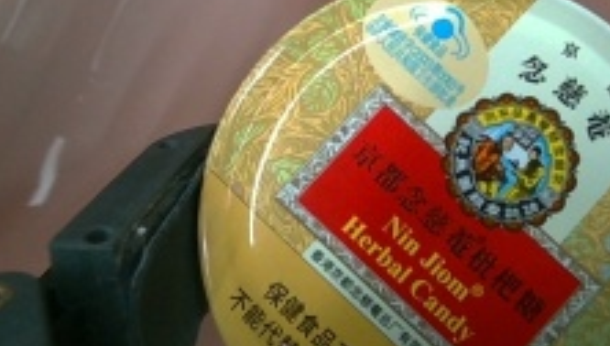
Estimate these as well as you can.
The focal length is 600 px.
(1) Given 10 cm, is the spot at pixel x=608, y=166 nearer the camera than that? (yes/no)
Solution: yes
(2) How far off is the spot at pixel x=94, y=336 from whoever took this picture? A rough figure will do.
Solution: 7 cm
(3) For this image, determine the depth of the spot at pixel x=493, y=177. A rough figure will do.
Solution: 7 cm
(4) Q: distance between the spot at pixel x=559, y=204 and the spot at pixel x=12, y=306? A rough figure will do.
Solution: 6 cm
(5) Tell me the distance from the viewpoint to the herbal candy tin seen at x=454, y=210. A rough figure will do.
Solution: 7 cm
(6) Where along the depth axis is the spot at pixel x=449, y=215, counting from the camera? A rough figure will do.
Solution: 7 cm
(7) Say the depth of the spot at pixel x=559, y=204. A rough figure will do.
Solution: 7 cm
